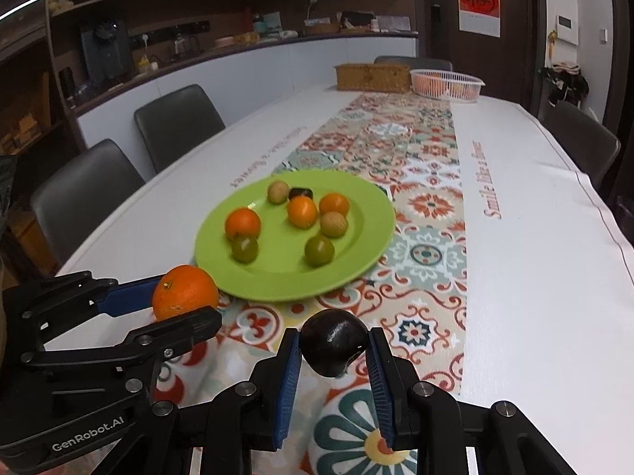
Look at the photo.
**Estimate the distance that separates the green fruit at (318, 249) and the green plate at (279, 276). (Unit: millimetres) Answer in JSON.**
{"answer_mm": 43}

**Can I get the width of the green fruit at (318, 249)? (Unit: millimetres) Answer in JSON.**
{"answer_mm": 27}

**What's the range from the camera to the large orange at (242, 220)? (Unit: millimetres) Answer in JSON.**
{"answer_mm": 280}

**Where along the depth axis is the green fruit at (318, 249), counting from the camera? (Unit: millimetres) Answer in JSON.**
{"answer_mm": 252}

